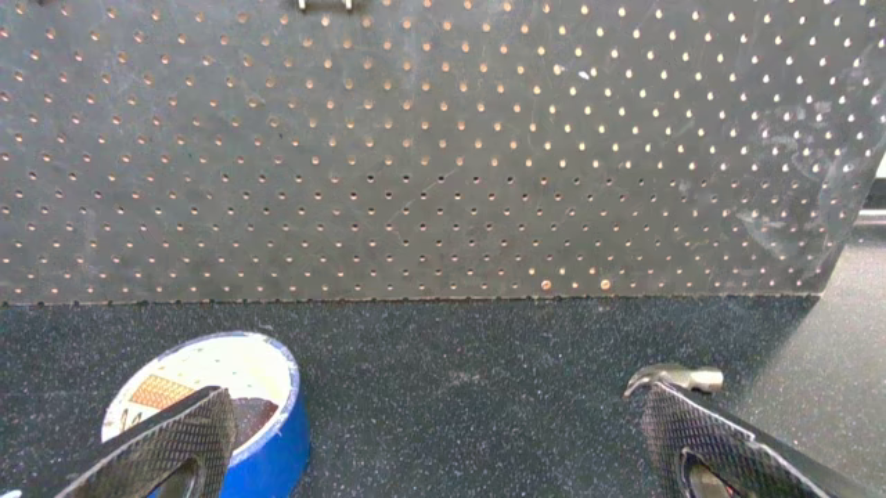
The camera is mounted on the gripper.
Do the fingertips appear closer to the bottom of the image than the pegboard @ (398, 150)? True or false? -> True
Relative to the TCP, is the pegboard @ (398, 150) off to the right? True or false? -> False
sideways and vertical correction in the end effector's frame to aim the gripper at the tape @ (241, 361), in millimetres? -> left: 118, down: 106
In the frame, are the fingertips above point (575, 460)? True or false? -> True
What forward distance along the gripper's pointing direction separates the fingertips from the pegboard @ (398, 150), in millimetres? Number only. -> 241
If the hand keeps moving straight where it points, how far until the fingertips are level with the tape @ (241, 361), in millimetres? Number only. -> 126
